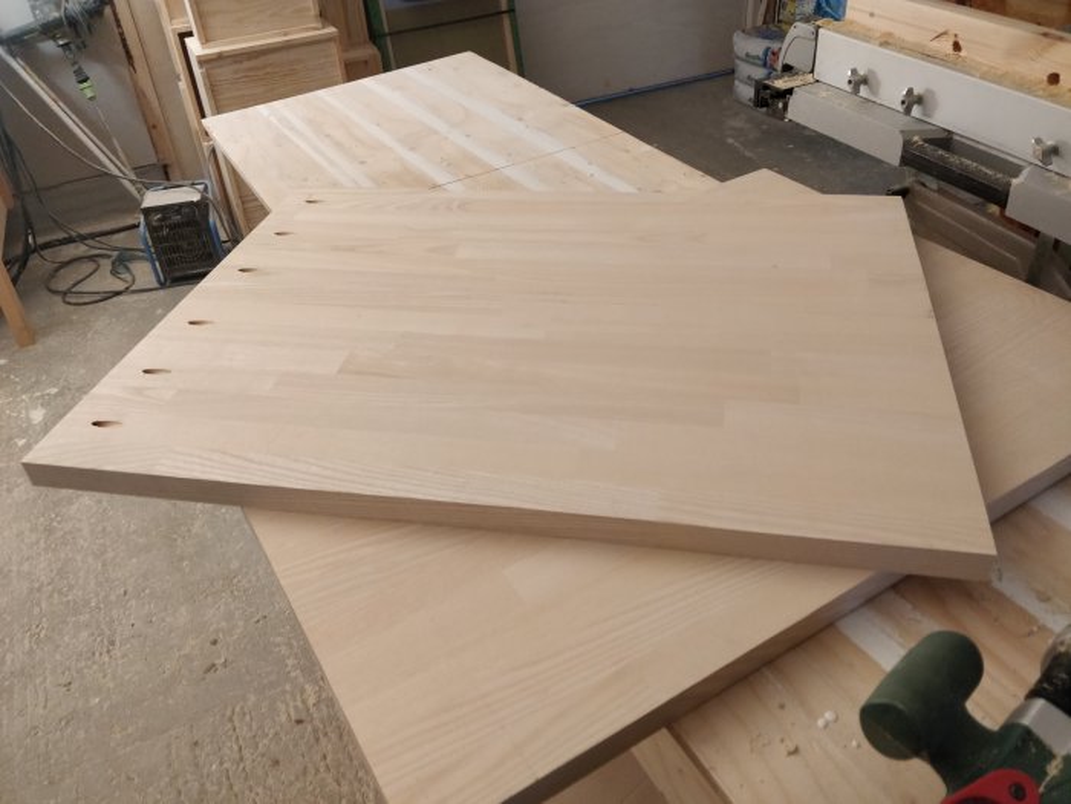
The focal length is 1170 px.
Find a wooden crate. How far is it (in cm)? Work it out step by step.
Location: (265, 69)
Edges: (196, 80), (340, 55)
Size in the image = √((340 − 196)² + (80 − 55)²) = 146 px
True size ≈ 33.6 cm
Depth = focal length × true size ÷ size in the image = 1170 × 33.6 ÷ 146 = 269.3 cm
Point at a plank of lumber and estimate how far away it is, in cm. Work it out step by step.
Location: (592, 383)
Edges: (118, 368), (952, 391)
Size in the image = √((952 − 118)² + (391 − 368)²) = 834 px
True size ≈ 101.9 cm
Depth = focal length × true size ÷ size in the image = 1170 × 101.9 ÷ 834 = 143.0 cm
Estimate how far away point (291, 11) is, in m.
2.689
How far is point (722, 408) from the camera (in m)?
1.385
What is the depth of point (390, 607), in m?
1.308
